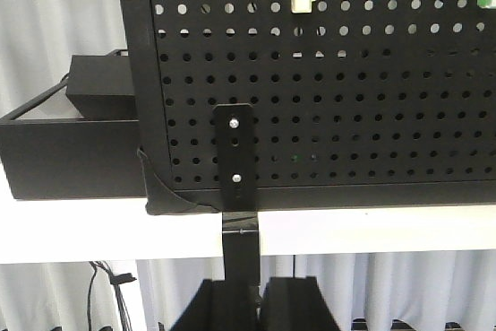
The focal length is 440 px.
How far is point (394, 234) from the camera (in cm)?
36.2
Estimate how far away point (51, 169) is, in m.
0.389
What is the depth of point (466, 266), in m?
1.287
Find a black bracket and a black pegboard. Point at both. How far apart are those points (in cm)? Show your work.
Black bracket: at (234, 118), depth ≈ 33.5 cm
Black pegboard: at (369, 93), depth ≈ 33.1 cm
Difference across the image ≈ 10.4 cm
Depth difference = 33.5 - 33.1 = 0.4 cm
Total distance = √(difference across the image² + depth difference²) = √(10.4² + 0.4²) = 10.4 cm
